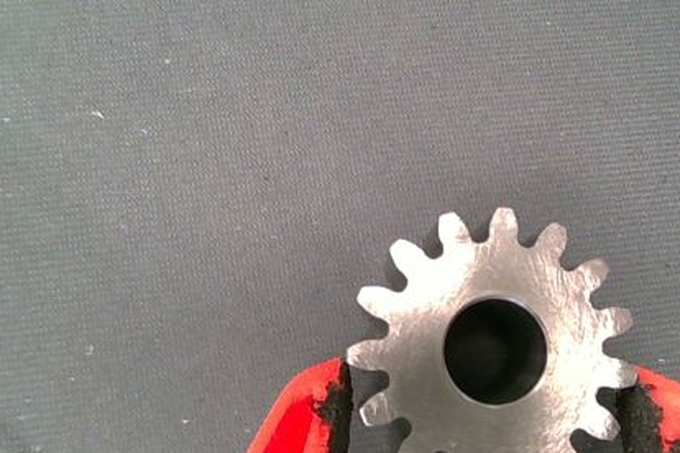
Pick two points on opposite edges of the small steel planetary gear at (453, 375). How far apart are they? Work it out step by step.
Real size ≈ 3.8 cm
Opposite edges: (363, 420), (591, 307)
Size in pixels = √((591 − 363)² + (420 − 307)²) = 254 px
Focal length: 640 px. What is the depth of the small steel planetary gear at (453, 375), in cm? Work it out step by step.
Distance = focal length × real size ÷ size in pixels = 640 × 3.8 ÷ 254 = 9.6 cm
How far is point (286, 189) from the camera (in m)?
0.113
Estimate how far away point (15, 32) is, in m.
0.112
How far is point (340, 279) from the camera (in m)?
0.110
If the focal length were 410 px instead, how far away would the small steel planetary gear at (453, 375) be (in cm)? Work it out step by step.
Distance = focal length × real size ÷ size in pixels = 410 × 3.8 ÷ 254 = 6.1 cm
